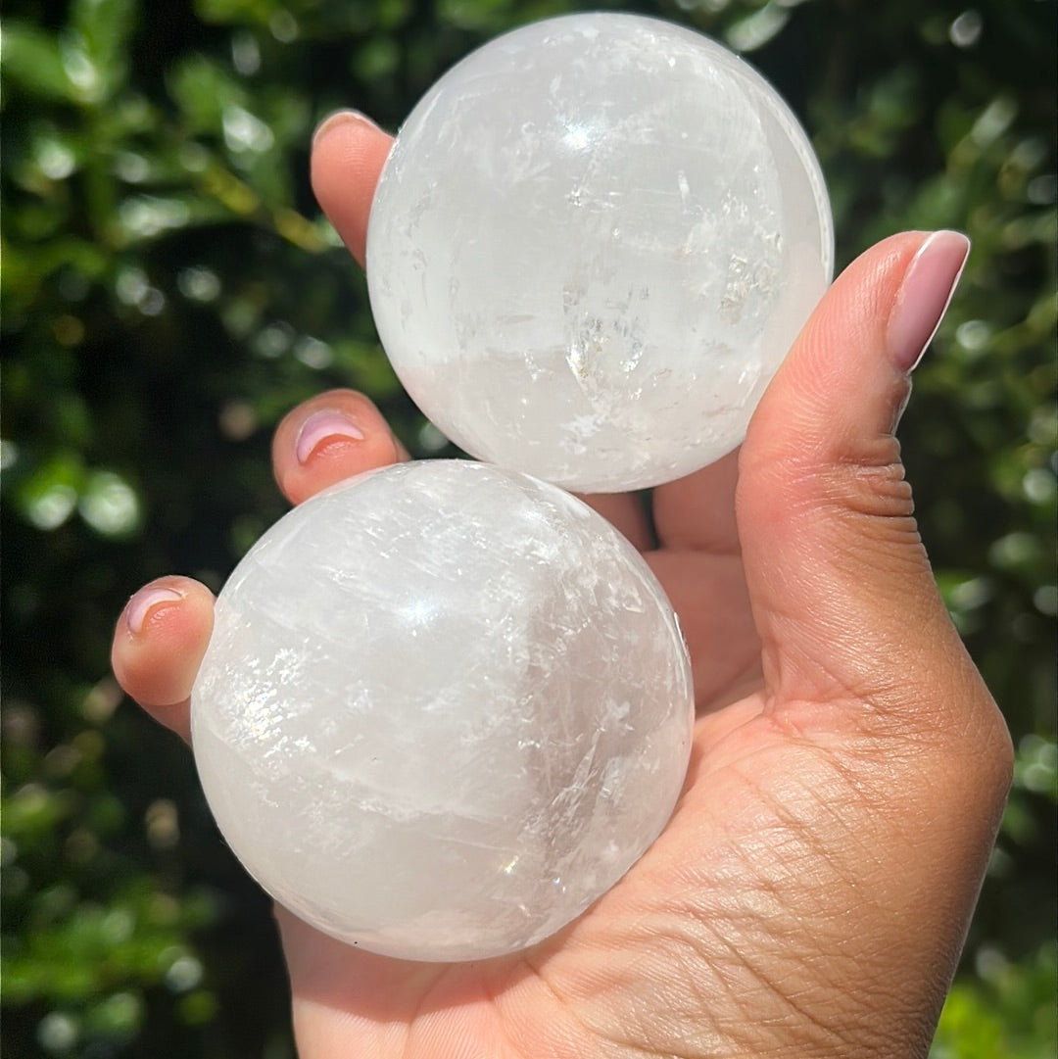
[INFO] the white crystal sphere @ (442,710) camera range: 20 cm
[INFO] pixel (831,536) distance from viewpoint: 22 cm
[INFO] pixel (360,614) z-depth: 21 cm
[INFO] depth of pixel (834,351): 21 cm
[INFO] sensor-to-pixel (579,790) distance: 21 cm
[INFO] estimated 3D distance, the white crystal sphere @ (442,710) to pixel (579,790): 2 cm
